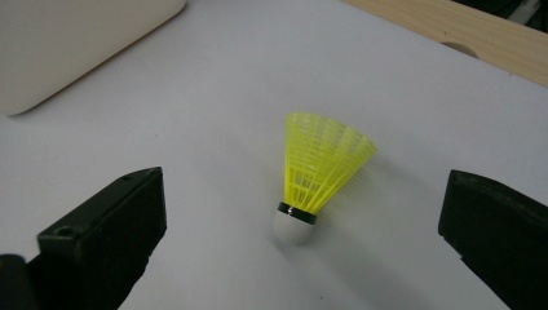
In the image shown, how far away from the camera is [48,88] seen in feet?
0.897

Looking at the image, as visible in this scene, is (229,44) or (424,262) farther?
(229,44)

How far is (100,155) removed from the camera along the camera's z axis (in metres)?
0.245

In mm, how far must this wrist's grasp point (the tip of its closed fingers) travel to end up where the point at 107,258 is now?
69

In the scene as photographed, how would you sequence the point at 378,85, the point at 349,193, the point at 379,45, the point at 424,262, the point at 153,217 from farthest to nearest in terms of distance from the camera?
the point at 379,45
the point at 378,85
the point at 349,193
the point at 424,262
the point at 153,217

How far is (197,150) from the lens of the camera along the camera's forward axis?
235 millimetres

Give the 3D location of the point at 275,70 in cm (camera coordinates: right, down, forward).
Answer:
(0.3, -8.2, 26.9)

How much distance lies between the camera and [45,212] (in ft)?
0.737

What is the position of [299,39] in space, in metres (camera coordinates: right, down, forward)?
(0.027, -0.119, 0.286)

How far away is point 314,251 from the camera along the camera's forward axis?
0.185m

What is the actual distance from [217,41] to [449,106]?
230 millimetres

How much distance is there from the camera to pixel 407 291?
0.166 m

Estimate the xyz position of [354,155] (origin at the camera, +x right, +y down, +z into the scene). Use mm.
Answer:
(50, 0, 171)

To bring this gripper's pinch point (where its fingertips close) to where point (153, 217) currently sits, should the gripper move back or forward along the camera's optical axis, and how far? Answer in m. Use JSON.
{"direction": "back", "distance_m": 0.030}

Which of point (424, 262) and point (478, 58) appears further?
point (478, 58)

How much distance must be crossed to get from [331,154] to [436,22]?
0.815 feet

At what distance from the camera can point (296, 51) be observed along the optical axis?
279 mm

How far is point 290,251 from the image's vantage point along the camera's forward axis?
0.186 m

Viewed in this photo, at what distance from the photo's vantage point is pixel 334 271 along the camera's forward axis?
177 millimetres

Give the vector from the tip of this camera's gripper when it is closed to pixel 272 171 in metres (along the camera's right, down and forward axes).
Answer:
(-0.010, 0.004, 0.105)

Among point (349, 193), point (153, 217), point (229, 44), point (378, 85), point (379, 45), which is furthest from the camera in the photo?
point (229, 44)

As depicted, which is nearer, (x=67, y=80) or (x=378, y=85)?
(x=378, y=85)

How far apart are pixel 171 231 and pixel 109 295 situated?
145mm

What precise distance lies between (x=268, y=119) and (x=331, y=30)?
4.95 inches

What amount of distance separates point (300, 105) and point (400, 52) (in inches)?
4.36

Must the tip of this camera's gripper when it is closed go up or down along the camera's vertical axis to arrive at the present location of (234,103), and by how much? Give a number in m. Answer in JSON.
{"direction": "up", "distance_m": 0.055}

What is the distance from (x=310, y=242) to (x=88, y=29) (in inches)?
11.06
